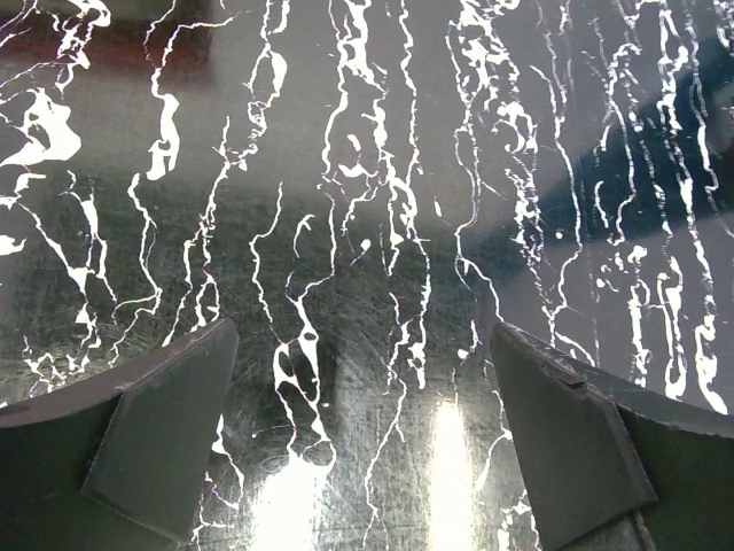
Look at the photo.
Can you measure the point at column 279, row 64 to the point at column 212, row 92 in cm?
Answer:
Roughly 4.8cm.
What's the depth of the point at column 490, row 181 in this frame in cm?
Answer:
Roughly 31.8cm.
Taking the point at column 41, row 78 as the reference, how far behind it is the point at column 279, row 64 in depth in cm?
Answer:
Roughly 5.2cm.
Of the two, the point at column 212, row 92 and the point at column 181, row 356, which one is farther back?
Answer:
The point at column 212, row 92.
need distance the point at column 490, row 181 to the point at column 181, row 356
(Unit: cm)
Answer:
Roughly 26.3cm.
